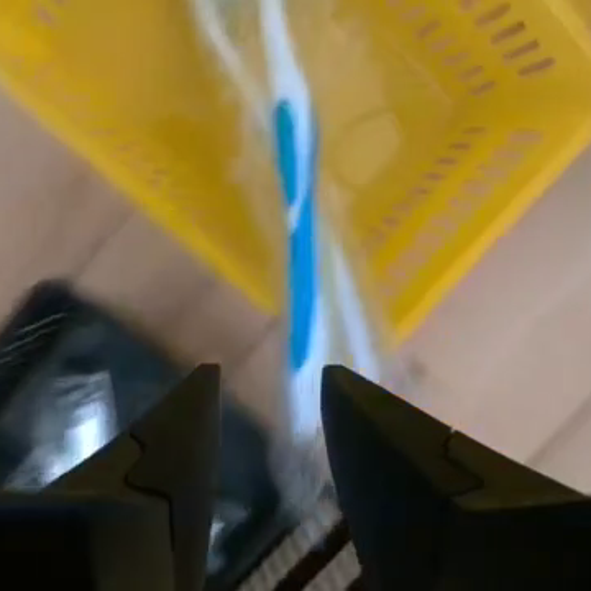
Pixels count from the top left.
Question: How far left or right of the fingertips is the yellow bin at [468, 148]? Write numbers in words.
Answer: seven centimetres to the right

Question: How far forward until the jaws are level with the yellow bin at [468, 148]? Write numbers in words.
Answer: eight centimetres

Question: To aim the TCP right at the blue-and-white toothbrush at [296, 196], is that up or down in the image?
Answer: up

